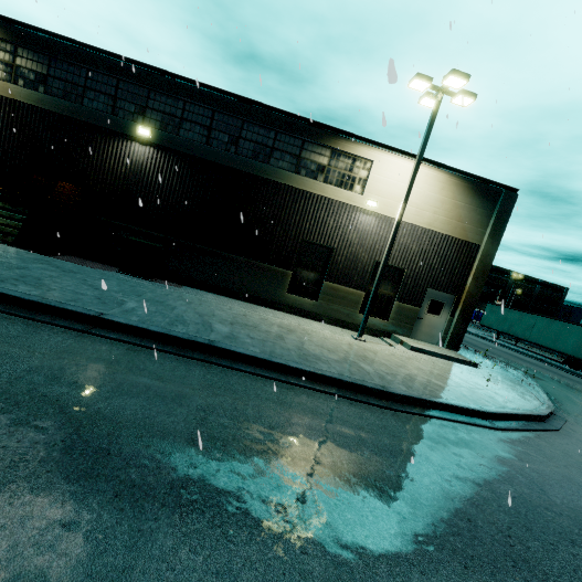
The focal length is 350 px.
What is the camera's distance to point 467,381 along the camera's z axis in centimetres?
1204

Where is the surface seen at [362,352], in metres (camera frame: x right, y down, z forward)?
(2.31, 2.03, 11.49)

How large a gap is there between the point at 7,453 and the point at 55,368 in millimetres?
2034

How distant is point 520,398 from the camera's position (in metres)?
11.9

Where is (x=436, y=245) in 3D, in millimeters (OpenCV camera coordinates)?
(6567, -1997, 16541)

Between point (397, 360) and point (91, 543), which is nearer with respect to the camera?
point (91, 543)

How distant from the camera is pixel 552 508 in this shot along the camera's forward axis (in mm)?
5478

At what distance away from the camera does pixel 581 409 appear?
14.6m

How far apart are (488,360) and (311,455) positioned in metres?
17.6

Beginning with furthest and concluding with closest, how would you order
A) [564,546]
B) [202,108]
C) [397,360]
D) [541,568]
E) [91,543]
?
1. [202,108]
2. [397,360]
3. [564,546]
4. [541,568]
5. [91,543]

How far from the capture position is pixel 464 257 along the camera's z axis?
16772 millimetres

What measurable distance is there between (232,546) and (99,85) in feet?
55.4

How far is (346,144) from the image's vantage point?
610 inches

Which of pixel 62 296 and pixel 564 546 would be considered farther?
pixel 62 296

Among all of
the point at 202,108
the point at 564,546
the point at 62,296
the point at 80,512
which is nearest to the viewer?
the point at 80,512

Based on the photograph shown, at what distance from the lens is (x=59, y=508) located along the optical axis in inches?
107

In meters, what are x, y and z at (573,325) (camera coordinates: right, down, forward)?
(23.59, 2.97, 30.82)

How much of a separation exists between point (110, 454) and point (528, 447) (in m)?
8.71

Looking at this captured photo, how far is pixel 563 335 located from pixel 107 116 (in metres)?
36.8

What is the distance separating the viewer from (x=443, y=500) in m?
4.69

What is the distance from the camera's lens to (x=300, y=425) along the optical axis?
5550mm

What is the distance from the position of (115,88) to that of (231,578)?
16.9 metres
